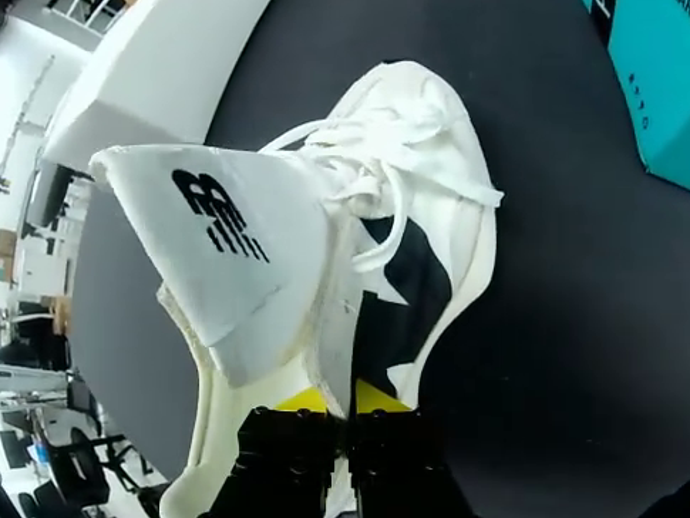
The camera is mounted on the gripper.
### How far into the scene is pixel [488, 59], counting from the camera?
Somewhere near 19 cm.

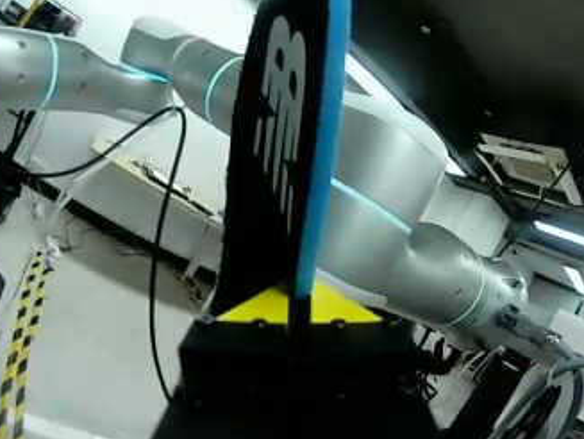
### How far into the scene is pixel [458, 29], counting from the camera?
Somewhere near 269 cm.

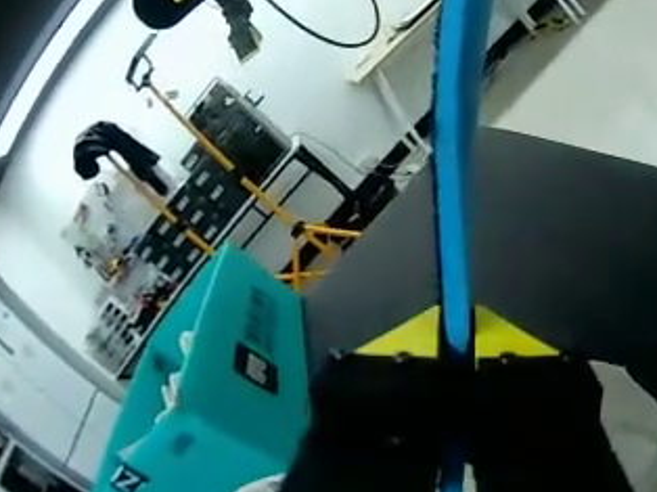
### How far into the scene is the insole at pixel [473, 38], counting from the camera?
Somewhere near 7 cm.

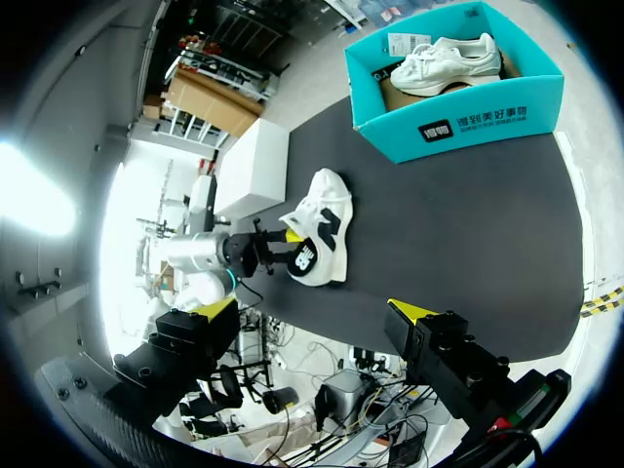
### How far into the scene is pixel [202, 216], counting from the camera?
Somewhere near 167 cm.

